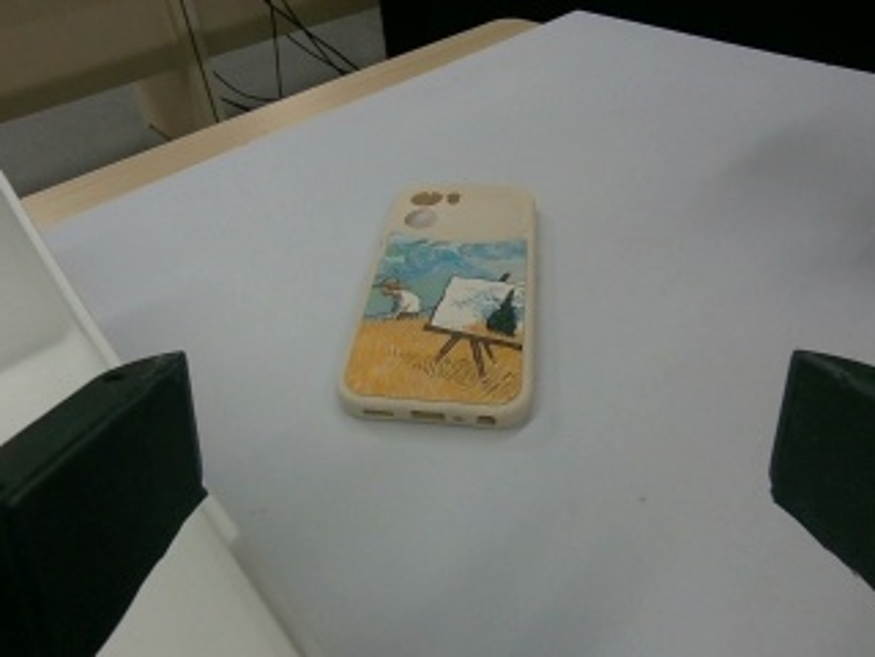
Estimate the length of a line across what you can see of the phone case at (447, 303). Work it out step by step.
Real size: about 8.1 cm
Opposite edges: (362, 298), (531, 309)
Apparent size = sqrt((531 - 362)^2 + (309 - 298)^2) = 169 px
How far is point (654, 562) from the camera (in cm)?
19.9
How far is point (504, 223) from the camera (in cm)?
33.1
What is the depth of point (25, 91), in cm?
135.6
